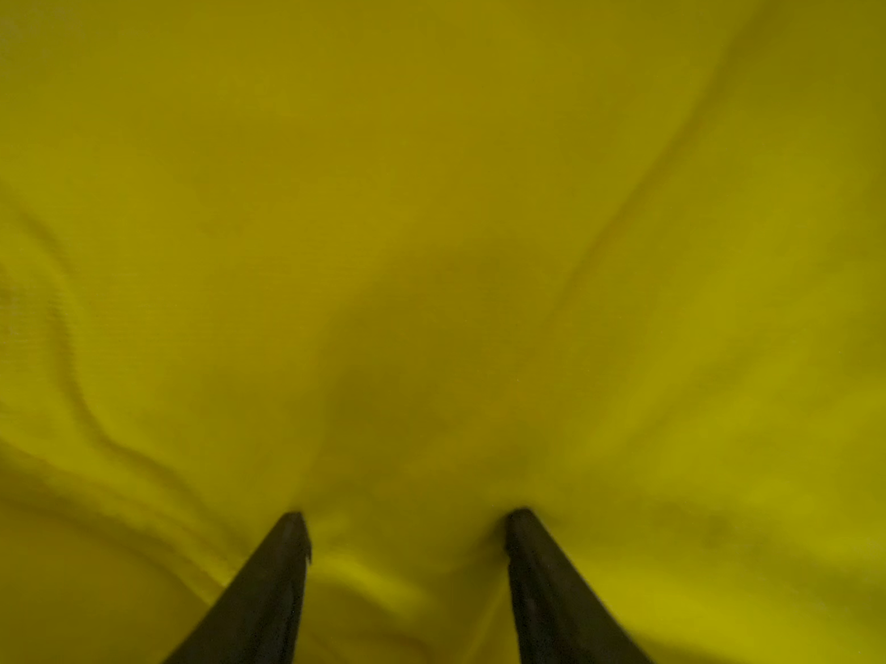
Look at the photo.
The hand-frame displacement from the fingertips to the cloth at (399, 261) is 0.00 m right, 0.06 m up and 0.01 m forward.
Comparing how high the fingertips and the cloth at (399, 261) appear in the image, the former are lower.
